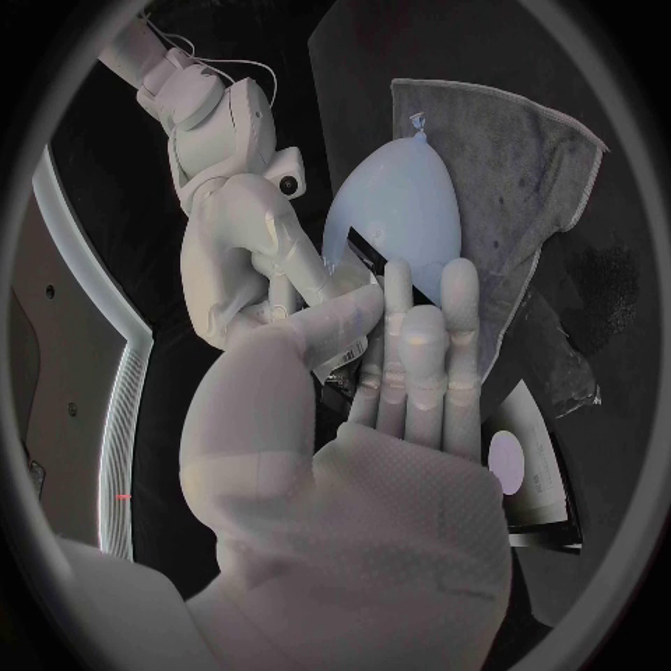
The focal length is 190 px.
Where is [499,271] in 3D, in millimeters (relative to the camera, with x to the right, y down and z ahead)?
(188, -61, 166)

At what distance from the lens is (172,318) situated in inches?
42.99

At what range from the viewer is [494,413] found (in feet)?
0.782

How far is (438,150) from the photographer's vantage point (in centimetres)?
19.0

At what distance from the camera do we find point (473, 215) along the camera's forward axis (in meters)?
0.180

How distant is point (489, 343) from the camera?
8.39 inches

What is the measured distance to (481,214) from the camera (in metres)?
0.166

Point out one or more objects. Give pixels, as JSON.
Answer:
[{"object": "towel", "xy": [533, 155]}, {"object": "balloon", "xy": [397, 208]}, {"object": "dark packet", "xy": [372, 259]}]

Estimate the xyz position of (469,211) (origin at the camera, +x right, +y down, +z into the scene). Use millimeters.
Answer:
(165, -126, 184)

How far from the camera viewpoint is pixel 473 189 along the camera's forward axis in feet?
0.538

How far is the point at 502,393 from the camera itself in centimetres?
21.5
